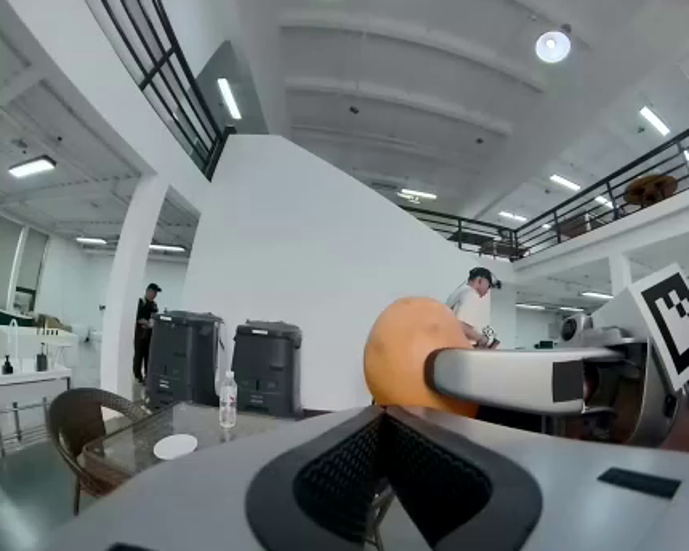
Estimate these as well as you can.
What depth would a depth sensor at the camera report for the small white plate near (175,444)? Report lengths in m. Reply in plain English.
Answer:
In camera coordinates, the small white plate near (175,444) has a depth of 0.60 metres.
Distance from camera: which is greater, the spot at (574,213) or the spot at (595,303)? Reply in plain English.
Answer:
Between the spot at (574,213) and the spot at (595,303), the more distant from the lens is the spot at (595,303).
Report the depth value at the spot at (209,305). Report lengths in m. Reply in plain English.
Answer:
From the viewpoint of this photo, the spot at (209,305) is 2.68 metres away.
closer one? the spot at (313,263) / the spot at (510,271)
Reply in plain English.
Answer:
When the spot at (313,263) and the spot at (510,271) are compared by distance to the camera, the closer is the spot at (313,263).
How far is the spot at (162,341) from where the picture was taken? Report lengths in m. Reply in plain English.
Answer:
Seen from the camera, the spot at (162,341) lies at a depth of 1.85 metres.
